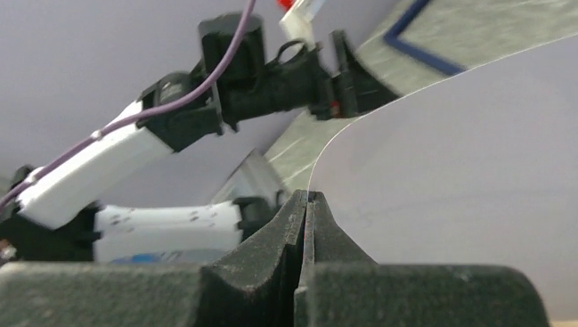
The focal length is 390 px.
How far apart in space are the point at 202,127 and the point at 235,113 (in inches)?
1.58

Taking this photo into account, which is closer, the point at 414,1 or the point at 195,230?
the point at 195,230

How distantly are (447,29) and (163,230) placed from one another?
0.603 meters

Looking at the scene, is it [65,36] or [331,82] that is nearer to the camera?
[331,82]

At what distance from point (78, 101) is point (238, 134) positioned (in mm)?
318

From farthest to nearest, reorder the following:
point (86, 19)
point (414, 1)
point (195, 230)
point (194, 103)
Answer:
1. point (414, 1)
2. point (86, 19)
3. point (195, 230)
4. point (194, 103)

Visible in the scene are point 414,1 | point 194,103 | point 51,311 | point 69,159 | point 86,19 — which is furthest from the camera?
point 414,1

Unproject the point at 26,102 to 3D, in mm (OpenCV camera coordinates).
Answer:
(-440, -104, 682)

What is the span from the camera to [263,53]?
16.46 inches

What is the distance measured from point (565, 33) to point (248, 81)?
485 millimetres

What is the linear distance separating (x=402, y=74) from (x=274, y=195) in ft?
1.161

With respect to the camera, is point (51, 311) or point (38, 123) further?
point (38, 123)

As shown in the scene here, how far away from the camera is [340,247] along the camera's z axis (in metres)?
0.088

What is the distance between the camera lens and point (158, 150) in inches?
18.09

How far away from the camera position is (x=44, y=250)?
0.484 metres

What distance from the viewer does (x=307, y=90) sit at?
46.0cm

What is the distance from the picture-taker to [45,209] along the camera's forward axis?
46.6 cm

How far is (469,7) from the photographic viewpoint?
686mm

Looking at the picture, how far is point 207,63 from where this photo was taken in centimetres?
41.1

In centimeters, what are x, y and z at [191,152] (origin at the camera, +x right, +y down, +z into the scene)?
(-21.3, -2.4, 86.9)

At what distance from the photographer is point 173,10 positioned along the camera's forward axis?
692mm

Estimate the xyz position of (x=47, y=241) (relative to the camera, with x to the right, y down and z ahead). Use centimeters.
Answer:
(-28.4, 9.2, 48.4)

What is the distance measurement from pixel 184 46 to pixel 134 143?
0.349 metres
